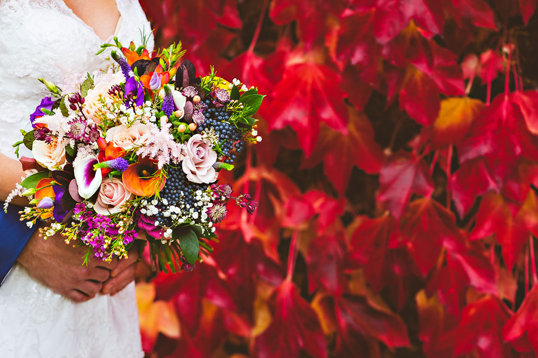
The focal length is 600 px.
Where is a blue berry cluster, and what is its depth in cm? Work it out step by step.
Location: (222, 130)
Endpoints: (206, 99), (235, 159)
Size in the image = sqrt((235 - 206)**2 + (159 - 99)**2) = 67 px
True size ~ 8.2 cm
Distance = focal length * true size / size in the image = 600 * 8.2 / 67 = 73.4 cm
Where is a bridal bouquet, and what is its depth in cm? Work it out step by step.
Location: (137, 157)
Endpoints: (21, 212), (263, 96)
Size in the image = sqrt((263 - 21)**2 + (212 - 96)**2) = 268 px
True size ~ 32.3 cm
Distance = focal length * true size / size in the image = 600 * 32.3 / 268 = 72.3 cm
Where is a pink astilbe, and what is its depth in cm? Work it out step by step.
Location: (161, 145)
Endpoints: (147, 125), (175, 163)
Size in the image = sqrt((175 - 147)**2 + (163 - 125)**2) = 47 px
True size ~ 5.5 cm
Distance = focal length * true size / size in the image = 600 * 5.5 / 47 = 70.2 cm
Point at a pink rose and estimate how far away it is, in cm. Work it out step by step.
Location: (199, 161)
Endpoints: (195, 134), (203, 182)
Size in the image = sqrt((203 - 195)**2 + (182 - 134)**2) = 49 px
True size ~ 5.9 cm
Distance = focal length * true size / size in the image = 600 * 5.9 / 49 = 72.2 cm
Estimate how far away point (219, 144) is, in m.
0.734
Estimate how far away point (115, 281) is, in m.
0.859
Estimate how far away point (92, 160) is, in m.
0.708
